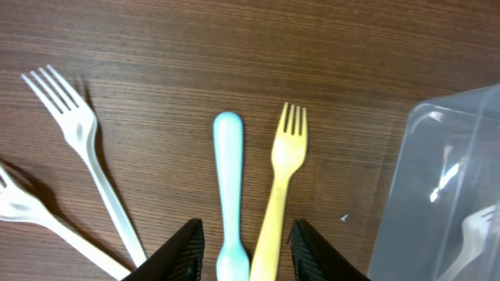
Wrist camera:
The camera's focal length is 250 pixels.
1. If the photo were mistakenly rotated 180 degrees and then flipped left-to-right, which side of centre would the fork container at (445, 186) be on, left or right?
right
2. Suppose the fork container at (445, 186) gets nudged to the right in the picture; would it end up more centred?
no
